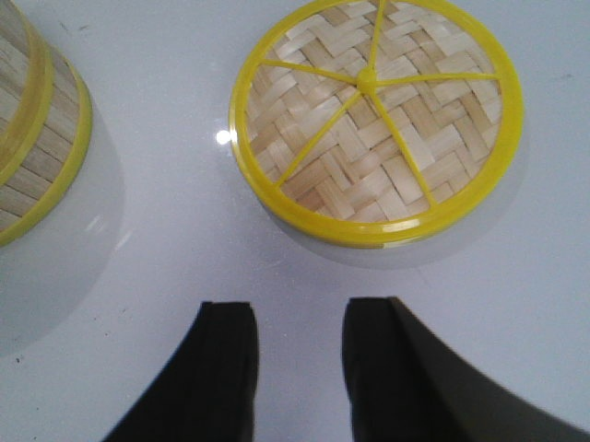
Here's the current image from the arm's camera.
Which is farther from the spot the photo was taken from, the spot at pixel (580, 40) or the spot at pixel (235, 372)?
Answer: spot at pixel (580, 40)
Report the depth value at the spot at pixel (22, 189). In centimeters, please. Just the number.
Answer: 34.4
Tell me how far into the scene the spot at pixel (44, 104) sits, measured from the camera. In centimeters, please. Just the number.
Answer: 34.7
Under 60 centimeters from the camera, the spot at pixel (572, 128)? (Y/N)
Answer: Y
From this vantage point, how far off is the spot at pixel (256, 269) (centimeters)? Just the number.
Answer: 34.1
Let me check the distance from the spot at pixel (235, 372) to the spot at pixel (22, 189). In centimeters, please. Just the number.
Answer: 32.7
